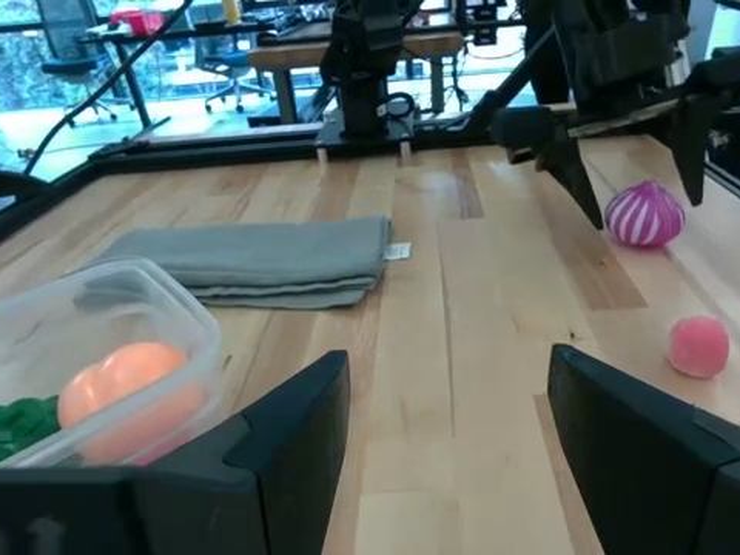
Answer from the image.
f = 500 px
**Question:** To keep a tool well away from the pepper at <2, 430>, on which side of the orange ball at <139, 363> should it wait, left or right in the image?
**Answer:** Right

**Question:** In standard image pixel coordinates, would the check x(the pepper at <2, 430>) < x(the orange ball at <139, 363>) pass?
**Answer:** Yes

